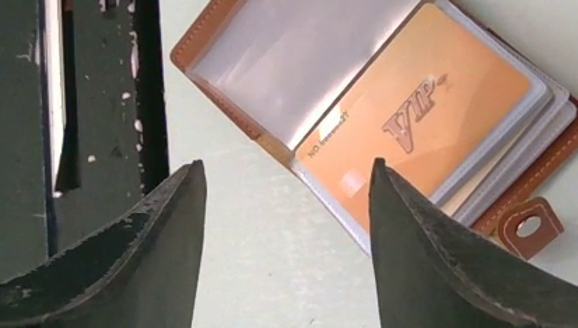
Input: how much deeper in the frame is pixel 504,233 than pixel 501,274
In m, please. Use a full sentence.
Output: Relative to the camera, pixel 504,233 is deeper than pixel 501,274 by 0.151 metres.
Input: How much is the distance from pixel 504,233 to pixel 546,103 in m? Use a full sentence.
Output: The Euclidean distance from pixel 504,233 to pixel 546,103 measures 0.053 metres.
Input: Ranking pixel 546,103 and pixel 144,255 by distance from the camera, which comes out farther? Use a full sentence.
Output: Looking at pixel 546,103 and pixel 144,255, the one further back is pixel 546,103.
